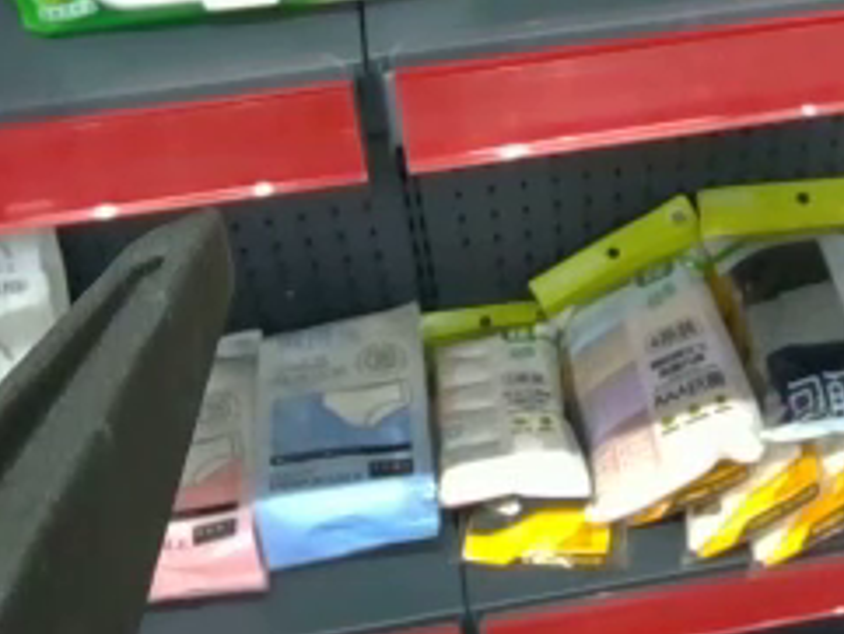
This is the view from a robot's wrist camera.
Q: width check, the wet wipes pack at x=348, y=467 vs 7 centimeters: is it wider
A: yes
